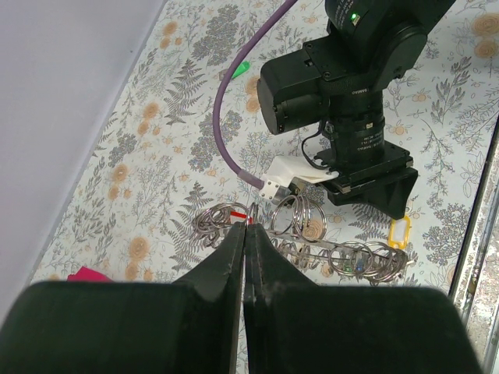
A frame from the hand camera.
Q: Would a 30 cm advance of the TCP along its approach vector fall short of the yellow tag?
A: no
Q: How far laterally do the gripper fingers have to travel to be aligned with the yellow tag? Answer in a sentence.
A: Laterally, the yellow tag lies away from the gripper tips by 20.0 cm right.
